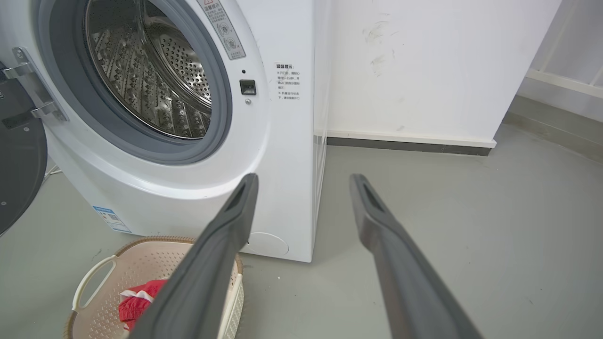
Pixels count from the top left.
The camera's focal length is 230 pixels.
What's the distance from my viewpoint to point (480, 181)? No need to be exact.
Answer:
0.85 m
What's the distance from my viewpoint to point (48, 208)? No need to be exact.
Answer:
0.82 m
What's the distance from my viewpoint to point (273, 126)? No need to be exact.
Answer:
0.36 m
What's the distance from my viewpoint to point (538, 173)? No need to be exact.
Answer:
0.86 m
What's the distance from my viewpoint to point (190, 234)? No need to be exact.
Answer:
0.61 m
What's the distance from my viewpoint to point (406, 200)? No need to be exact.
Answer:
0.80 m
